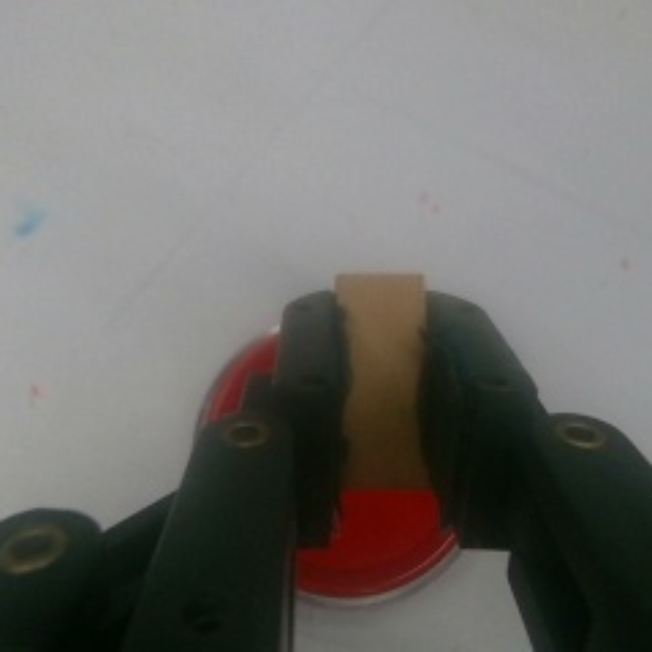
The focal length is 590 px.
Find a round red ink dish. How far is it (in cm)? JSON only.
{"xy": [392, 547], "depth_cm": 14.8}
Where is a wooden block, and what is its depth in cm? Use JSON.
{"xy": [381, 297], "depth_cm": 9.7}
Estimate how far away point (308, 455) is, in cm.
7.7
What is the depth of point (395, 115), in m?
0.231
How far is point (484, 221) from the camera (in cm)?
21.3
